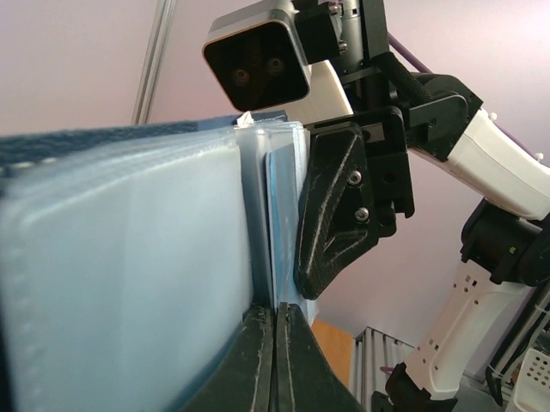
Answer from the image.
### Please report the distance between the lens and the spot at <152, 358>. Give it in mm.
61

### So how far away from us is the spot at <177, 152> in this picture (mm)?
71

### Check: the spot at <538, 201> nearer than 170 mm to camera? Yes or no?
No.

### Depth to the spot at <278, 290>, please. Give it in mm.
100

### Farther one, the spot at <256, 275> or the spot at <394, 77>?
spot at <394, 77>

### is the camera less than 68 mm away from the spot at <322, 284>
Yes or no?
No.

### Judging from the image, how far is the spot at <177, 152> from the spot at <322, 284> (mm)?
87

